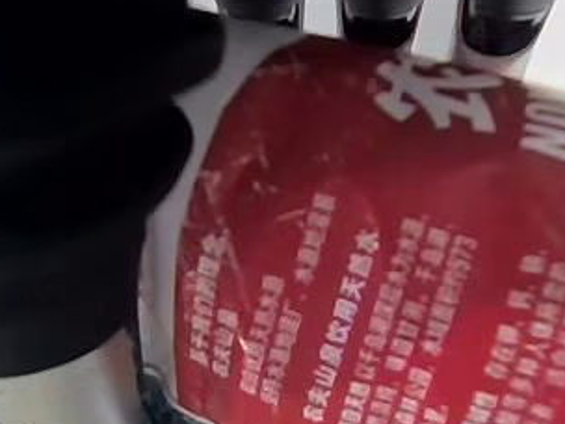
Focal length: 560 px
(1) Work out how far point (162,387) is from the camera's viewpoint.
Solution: 8.3 centimetres
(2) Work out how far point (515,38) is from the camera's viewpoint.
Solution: 11.2 centimetres
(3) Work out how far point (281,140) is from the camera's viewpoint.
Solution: 7.5 centimetres
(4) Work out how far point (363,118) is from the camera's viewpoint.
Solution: 7.5 centimetres
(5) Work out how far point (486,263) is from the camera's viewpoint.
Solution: 6.6 centimetres
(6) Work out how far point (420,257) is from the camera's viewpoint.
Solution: 6.7 centimetres
